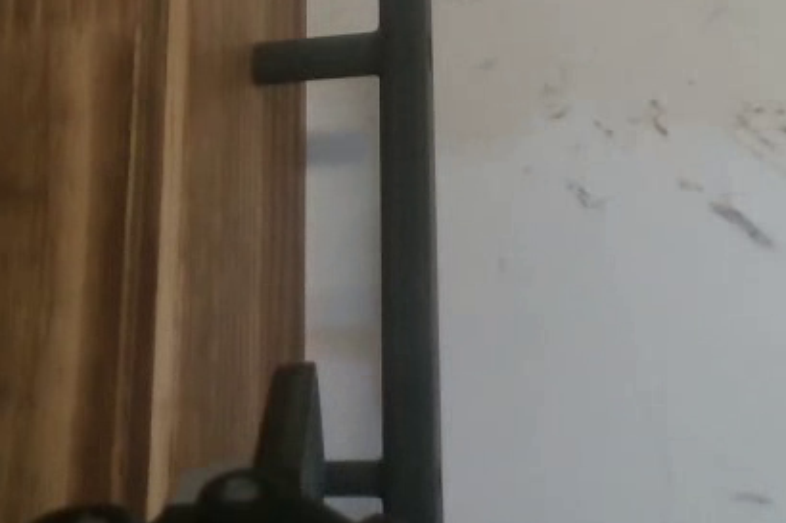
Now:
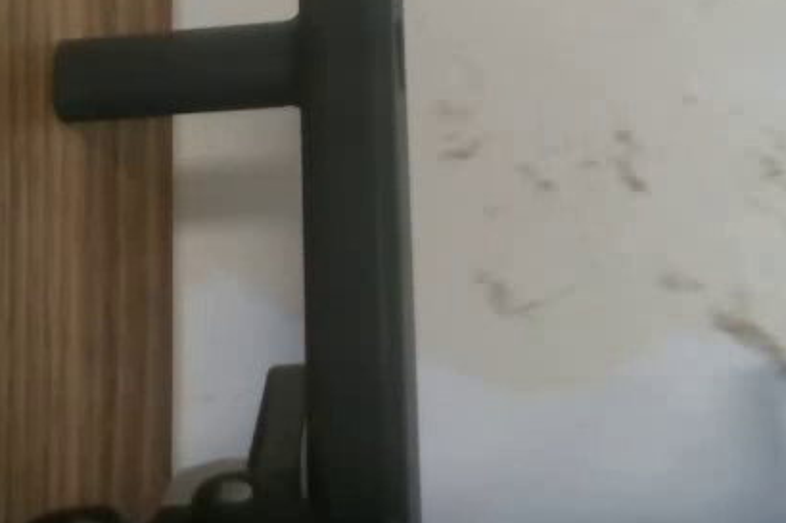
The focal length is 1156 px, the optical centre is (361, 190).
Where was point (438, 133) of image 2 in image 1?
[542, 105]
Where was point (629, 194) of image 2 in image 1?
[659, 136]
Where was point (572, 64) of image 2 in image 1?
[622, 63]
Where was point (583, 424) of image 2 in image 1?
[633, 269]
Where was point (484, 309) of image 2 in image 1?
[572, 206]
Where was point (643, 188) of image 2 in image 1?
[665, 132]
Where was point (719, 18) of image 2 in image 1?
[709, 35]
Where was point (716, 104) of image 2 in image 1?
[708, 84]
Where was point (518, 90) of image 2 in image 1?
[590, 79]
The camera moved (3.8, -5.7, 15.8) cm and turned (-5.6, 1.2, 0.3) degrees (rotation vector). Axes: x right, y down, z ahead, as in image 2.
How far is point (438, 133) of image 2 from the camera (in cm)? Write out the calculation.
Match in image 1: (542, 105)
Lens distortion: small
Without the rotation = (542, 105) rotated by (5.6, -1.2, -0.3) degrees = (519, -10)
Shift in y = -10 - 133 = -143 px
Pixels from centre = -10 - 190 = -200 px
Depth = (focal length * move down - pixels from centre * move ahead) / shift = (1156 * (-5.7) - (-200) * 15.8) / (-143) = (-6589.2 - (-3160)) / (-143) = -3429.2 / (-143) = 24.0 cm
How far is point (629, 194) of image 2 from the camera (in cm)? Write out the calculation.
Match in image 1: (659, 136)
Lens distortion: small
Without the rotation = (659, 136) rotated by (5.6, -1.2, -0.3) degrees = (635, 21)
Shift in y = 21 - 194 = -173 px
Pixels from centre = 21 - 190 = -169 px
Depth = (focal length * move down - pixels from centre * move ahead) / shift = (1156 * (-5.7) - (-169) * 15.8) / (-173) = (-6589.2 - (-2670.2)) / (-173) = -3919 / (-173) = 22.7 cm
